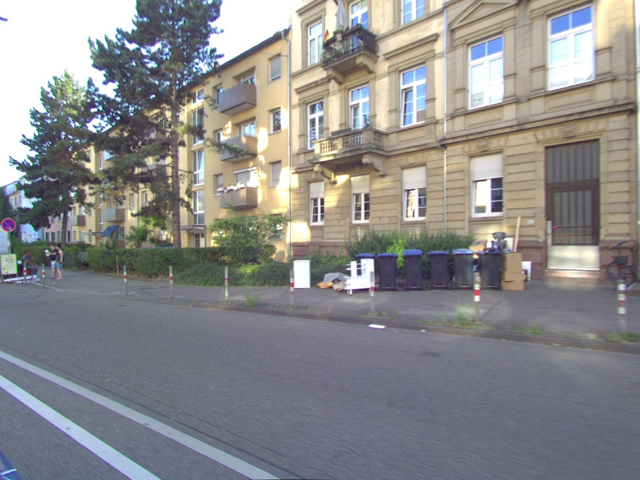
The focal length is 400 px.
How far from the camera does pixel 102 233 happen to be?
3454 cm

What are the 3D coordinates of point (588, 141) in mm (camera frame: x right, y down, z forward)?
(7767, -2785, 12154)

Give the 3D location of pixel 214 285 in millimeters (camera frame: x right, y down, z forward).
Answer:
(-3758, 1549, 13918)

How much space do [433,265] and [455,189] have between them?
4134 mm

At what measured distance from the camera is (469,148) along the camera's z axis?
46.2ft

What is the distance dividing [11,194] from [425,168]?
3337 inches

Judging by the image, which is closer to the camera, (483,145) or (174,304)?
(174,304)

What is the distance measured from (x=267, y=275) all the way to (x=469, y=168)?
7878 millimetres

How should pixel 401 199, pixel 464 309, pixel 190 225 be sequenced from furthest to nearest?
pixel 190 225
pixel 401 199
pixel 464 309

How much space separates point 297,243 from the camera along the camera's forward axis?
65.1 ft

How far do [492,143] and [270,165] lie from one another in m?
11.5

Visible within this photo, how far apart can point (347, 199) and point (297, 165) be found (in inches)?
143

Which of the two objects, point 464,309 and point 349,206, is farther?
point 349,206

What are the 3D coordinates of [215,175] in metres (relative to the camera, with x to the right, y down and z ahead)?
(-6.62, -4.00, 24.92)

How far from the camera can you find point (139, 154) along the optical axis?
18.1m

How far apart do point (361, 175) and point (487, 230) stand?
5998mm

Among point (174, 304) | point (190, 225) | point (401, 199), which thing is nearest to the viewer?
point (174, 304)

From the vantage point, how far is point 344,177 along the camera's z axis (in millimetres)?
18012

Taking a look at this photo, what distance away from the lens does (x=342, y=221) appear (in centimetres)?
1814

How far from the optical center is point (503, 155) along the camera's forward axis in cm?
1366

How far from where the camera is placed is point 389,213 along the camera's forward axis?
16483mm

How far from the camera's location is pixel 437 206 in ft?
49.6

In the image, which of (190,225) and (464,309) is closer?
(464,309)
